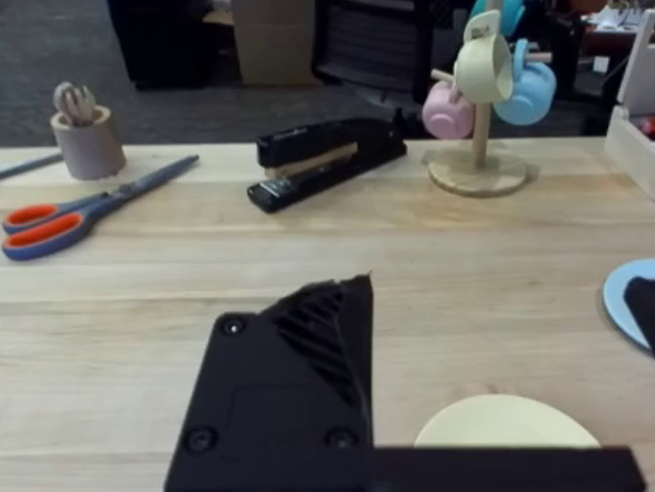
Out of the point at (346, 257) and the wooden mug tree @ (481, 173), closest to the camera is the point at (346, 257).
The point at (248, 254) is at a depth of 49.7 cm.
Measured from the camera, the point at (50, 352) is 41.8 cm away.
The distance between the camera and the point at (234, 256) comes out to 49.6 cm.
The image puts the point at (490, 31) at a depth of 47.1 cm.
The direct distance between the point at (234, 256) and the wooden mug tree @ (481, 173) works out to 26.3 cm.
